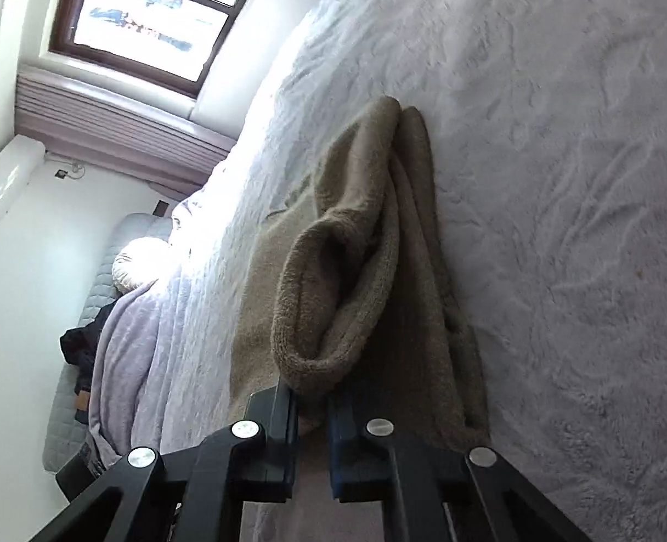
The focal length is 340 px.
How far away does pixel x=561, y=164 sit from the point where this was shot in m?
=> 0.11 m
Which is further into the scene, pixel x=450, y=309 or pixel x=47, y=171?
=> pixel x=47, y=171
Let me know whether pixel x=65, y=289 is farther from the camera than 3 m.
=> no
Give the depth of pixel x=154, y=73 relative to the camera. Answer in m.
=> 1.73 m
